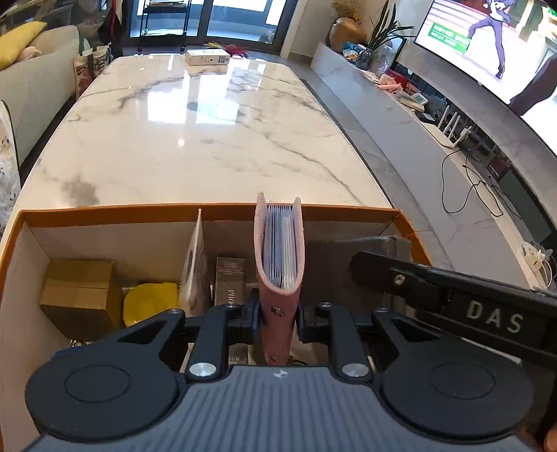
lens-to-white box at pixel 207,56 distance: 57 centimeters.
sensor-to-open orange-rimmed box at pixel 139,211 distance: 14 centimeters.
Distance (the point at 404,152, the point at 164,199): 129 centimeters.
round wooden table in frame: N.
